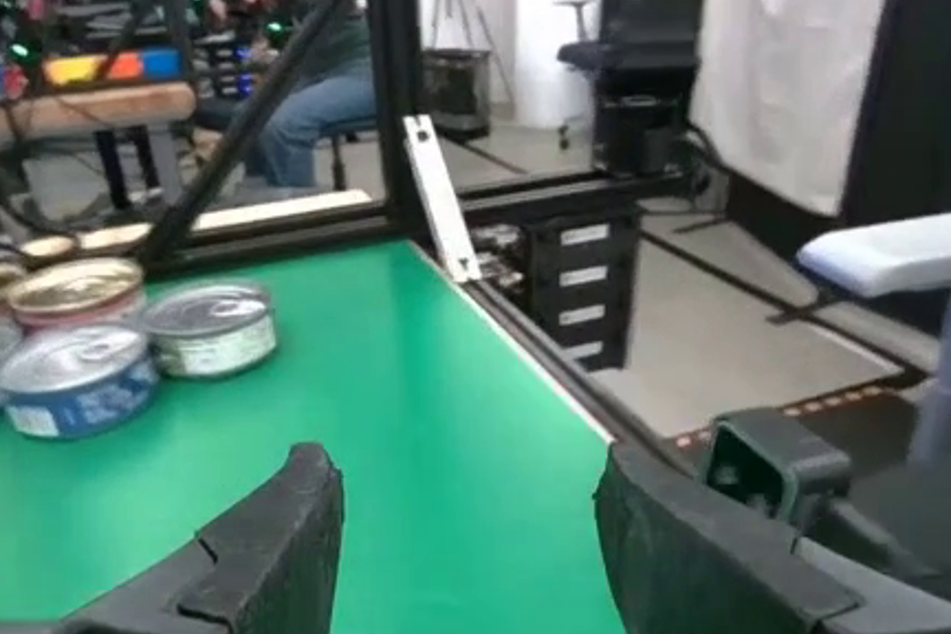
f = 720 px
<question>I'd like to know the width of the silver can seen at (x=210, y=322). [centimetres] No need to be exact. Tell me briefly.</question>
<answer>roughly 7 cm</answer>
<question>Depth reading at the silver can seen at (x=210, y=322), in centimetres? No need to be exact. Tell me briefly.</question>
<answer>Maybe 43 cm.</answer>
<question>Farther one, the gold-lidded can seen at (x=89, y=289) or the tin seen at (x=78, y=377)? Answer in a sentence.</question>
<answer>It's the gold-lidded can.</answer>
